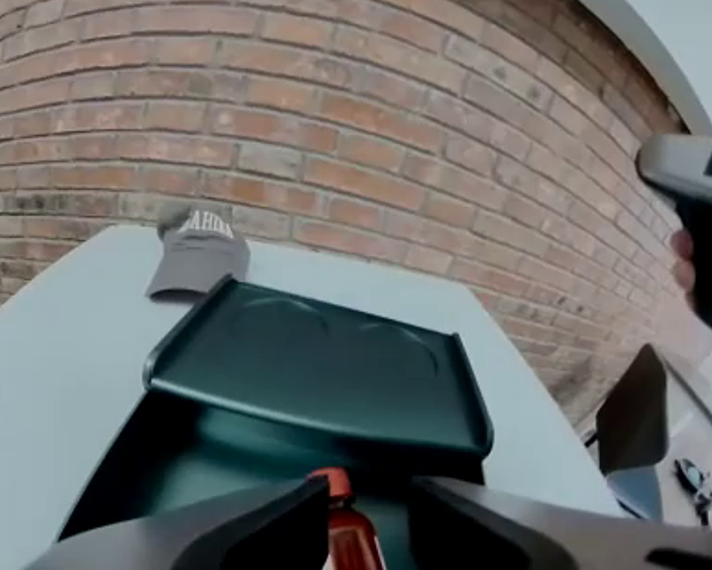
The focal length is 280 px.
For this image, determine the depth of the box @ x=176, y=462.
The z-distance from the camera to the box @ x=176, y=462 is 16.8 cm.
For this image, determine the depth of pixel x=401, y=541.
The z-distance from the camera to pixel x=401, y=541 is 15.1 cm.
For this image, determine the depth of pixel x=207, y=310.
The z-distance from the camera to pixel x=207, y=310 is 22.2 cm.
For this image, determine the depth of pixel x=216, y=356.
The z-distance from the camera to pixel x=216, y=356 is 18.9 cm.
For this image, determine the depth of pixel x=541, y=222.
The z-distance from the camera to pixel x=541, y=222 is 60.3 cm.
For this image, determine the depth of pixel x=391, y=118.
The z-distance from the camera to pixel x=391, y=118 is 48.7 cm.
